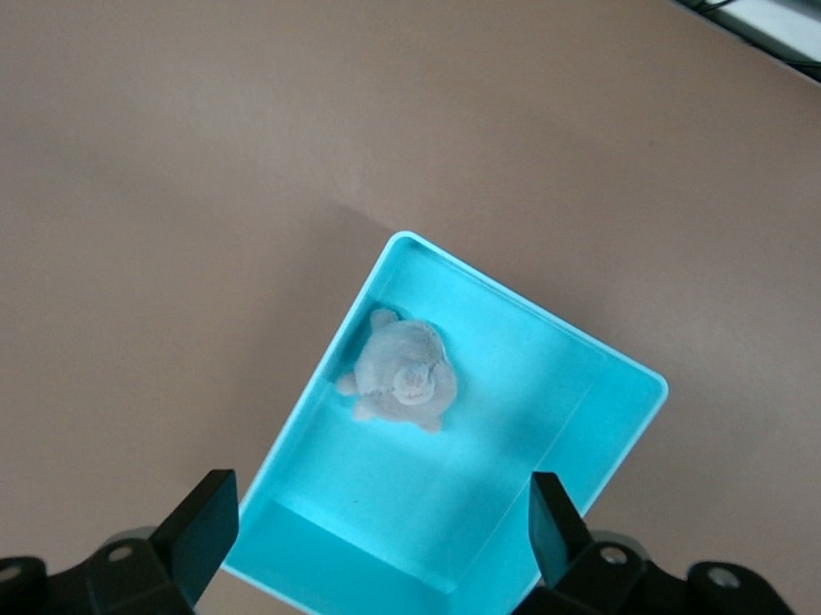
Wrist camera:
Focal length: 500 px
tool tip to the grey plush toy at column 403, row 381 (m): 0.232
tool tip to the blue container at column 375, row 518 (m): 0.378
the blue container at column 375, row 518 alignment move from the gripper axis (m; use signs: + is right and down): [-0.031, 0.179]
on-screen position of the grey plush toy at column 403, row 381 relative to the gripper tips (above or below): above
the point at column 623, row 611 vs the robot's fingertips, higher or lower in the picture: lower
